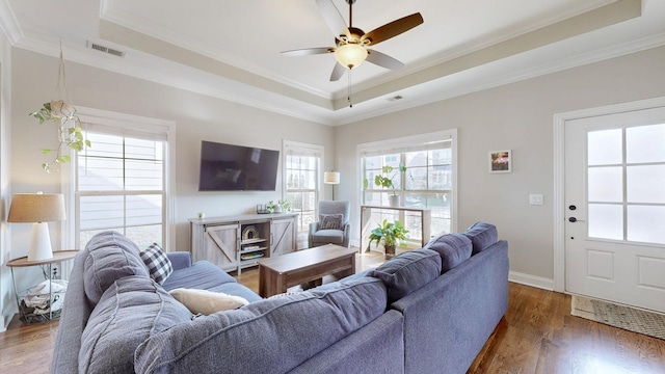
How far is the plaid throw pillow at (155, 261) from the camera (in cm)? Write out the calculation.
Edge pixels: (148, 245), (166, 280)
Actual span ≈ 30.4 cm
Apparent span = √((166 - 148)² + (280 - 245)²) = 39 px
Focal length ≈ 260 px
Depth = focal length × actual span / apparent span = 260 × 30.4 / 39 = 202.7 cm
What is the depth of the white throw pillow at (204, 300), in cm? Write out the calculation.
Edge pixels: (170, 294), (249, 302)
Actual span ≈ 35.9 cm
Apparent span = √((249 - 170)² + (302 - 294)²) = 79 px
Depth = focal length × actual span / apparent span = 260 × 35.9 / 79 = 118.2 cm
